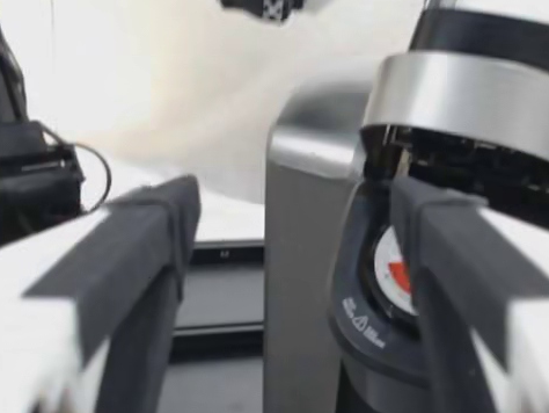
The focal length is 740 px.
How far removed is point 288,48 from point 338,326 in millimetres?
661

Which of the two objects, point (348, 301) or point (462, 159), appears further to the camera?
point (462, 159)

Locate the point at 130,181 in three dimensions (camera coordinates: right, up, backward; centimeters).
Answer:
(-18.8, 3.3, -97.0)

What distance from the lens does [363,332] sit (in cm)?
30.0

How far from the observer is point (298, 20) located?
902 millimetres

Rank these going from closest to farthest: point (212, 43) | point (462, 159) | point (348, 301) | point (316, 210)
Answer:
point (348, 301) → point (462, 159) → point (316, 210) → point (212, 43)

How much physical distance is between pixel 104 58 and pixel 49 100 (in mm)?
102

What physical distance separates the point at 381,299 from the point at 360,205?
5.0cm

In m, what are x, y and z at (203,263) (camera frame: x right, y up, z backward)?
(-0.078, -0.063, -0.816)

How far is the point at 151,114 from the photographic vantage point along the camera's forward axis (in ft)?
3.194

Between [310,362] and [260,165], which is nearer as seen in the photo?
[310,362]

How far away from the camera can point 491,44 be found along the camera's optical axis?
289 millimetres

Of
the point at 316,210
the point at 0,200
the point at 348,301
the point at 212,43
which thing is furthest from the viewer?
the point at 212,43

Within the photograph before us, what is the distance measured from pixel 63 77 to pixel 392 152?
715 millimetres

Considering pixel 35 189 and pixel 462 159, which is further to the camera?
pixel 35 189

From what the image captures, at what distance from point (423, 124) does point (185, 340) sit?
444 mm

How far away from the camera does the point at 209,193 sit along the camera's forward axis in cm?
100.4

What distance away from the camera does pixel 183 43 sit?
931 millimetres

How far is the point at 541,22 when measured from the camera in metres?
0.291

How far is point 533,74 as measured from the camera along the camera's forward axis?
278 millimetres

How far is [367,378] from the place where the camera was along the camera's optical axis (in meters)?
0.328

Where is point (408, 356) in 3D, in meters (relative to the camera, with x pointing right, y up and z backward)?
(0.053, -0.059, -0.291)

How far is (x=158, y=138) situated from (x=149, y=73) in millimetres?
87
